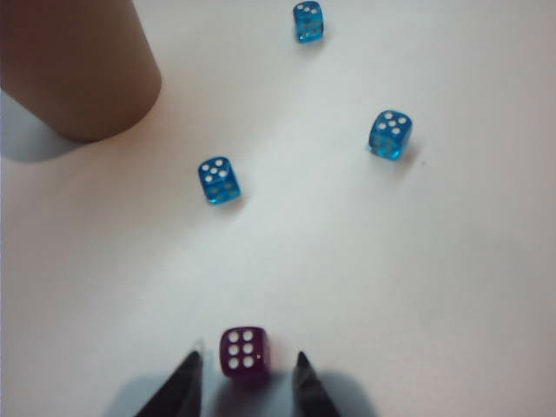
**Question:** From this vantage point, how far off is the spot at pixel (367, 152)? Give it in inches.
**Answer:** 5.6

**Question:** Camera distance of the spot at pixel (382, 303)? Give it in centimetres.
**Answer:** 11.7

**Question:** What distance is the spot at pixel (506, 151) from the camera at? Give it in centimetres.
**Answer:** 13.5

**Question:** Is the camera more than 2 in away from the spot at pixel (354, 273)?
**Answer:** yes

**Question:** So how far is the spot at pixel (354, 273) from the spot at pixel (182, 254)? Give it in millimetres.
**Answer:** 58

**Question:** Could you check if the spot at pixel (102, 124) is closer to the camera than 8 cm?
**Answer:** no

